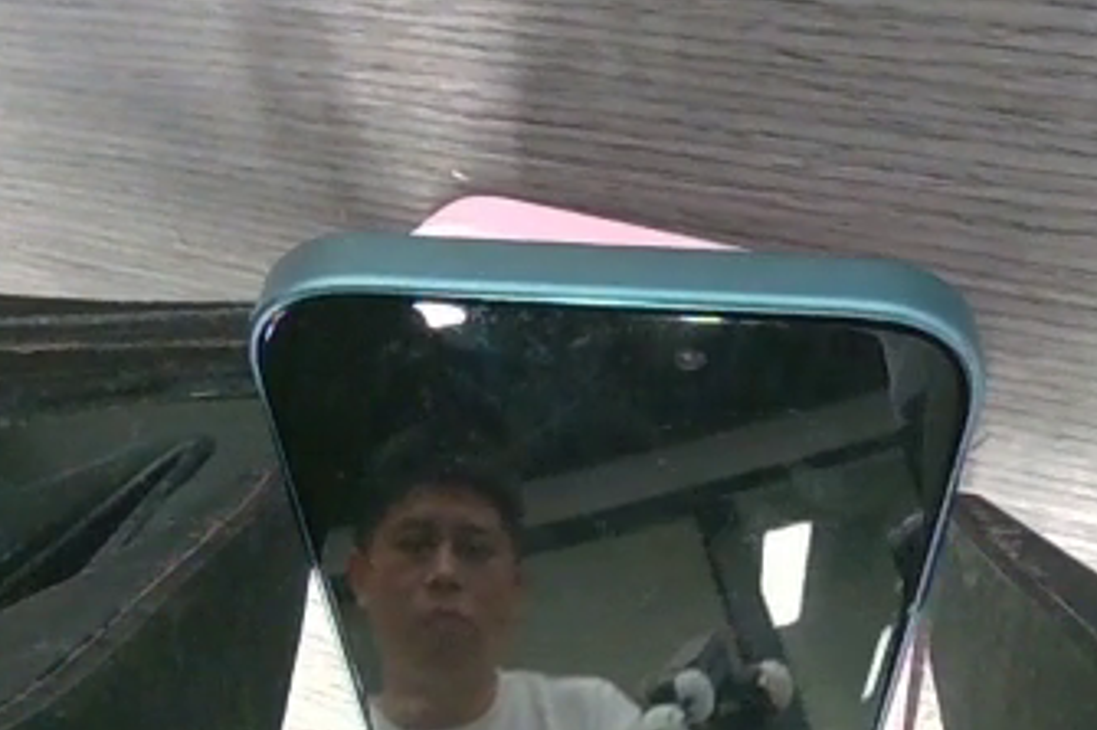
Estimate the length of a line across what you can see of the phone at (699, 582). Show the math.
True size ~ 6.9 cm
Opposite edges: (315, 560), (919, 596)
Size in pixels = sqrt((919 - 315)**2 + (596 - 560)**2) = 605 px
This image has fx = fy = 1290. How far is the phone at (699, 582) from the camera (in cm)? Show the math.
Distance = focal length * true size / size in pixels = 1290 * 6.9 / 605 = 14.7 cm
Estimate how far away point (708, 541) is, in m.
0.140
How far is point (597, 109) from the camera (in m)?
0.161
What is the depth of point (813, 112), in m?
0.150
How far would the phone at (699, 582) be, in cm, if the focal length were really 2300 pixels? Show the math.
Distance = focal length * true size / size in pixels = 2300 * 6.9 / 605 = 26.2 cm
